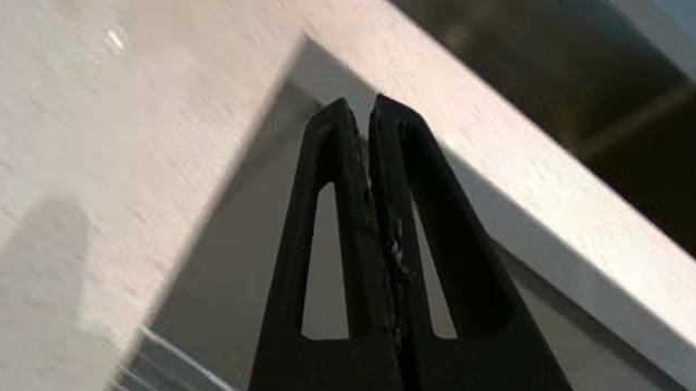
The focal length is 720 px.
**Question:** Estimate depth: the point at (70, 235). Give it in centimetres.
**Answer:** Approximately 28.9 cm

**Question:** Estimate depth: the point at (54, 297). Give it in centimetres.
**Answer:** Approximately 27.3 cm

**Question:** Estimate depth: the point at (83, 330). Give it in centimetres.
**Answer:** Approximately 27.3 cm

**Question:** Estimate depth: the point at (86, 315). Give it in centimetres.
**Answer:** Approximately 27.6 cm

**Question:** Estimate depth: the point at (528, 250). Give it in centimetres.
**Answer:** Approximately 53.9 cm

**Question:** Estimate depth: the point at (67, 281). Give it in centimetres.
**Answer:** Approximately 27.9 cm

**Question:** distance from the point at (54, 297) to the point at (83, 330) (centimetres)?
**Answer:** Approximately 1.7 cm

